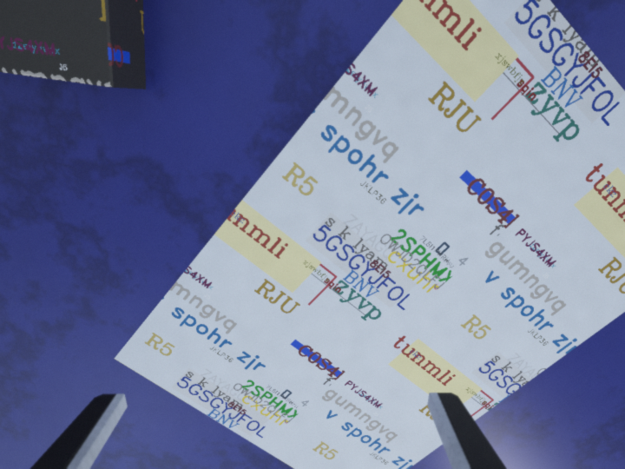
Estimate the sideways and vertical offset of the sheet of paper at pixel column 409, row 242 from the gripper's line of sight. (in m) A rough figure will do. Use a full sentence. To line the gripper up with the sheet of paper, it should move 0.06 metres right and 0.01 metres up.
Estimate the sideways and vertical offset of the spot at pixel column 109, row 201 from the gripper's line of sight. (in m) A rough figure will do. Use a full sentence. To line the gripper up with the spot at pixel column 109, row 201, it should move 0.10 metres left and 0.03 metres up.
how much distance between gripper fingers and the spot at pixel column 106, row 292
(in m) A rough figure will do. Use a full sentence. The gap between the jaw tips and the spot at pixel column 106, row 292 is about 0.16 metres.
